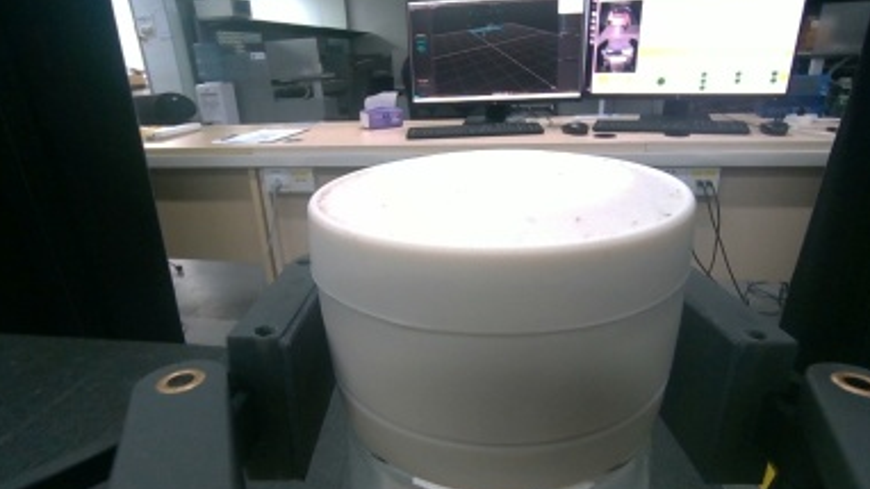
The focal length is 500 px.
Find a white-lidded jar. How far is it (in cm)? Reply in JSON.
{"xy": [504, 317], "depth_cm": 5.6}
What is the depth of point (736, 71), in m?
1.512
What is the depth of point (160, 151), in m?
1.592
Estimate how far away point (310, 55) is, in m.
4.889
